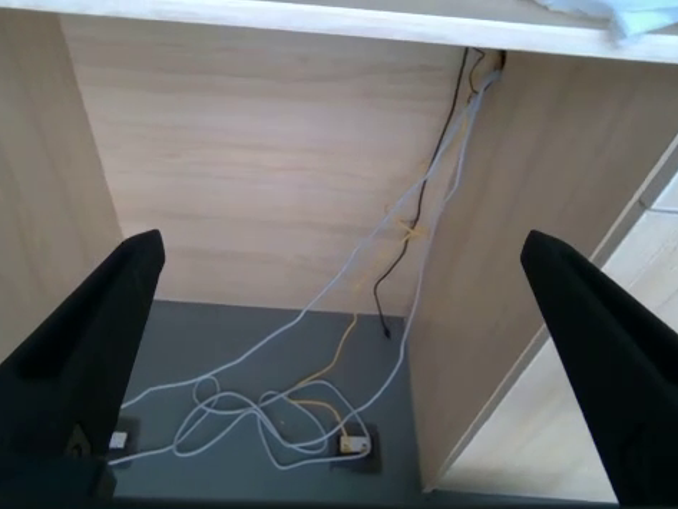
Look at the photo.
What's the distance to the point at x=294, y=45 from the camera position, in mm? Maybe 831 millimetres.
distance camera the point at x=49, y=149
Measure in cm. That's 80.1 centimetres.
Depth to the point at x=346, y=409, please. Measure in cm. It's roughly 115.7 centimetres from the lens.
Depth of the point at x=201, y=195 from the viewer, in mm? 1059 millimetres, roughly.
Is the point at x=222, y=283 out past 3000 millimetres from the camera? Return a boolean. False
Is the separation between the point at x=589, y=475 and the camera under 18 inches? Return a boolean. False
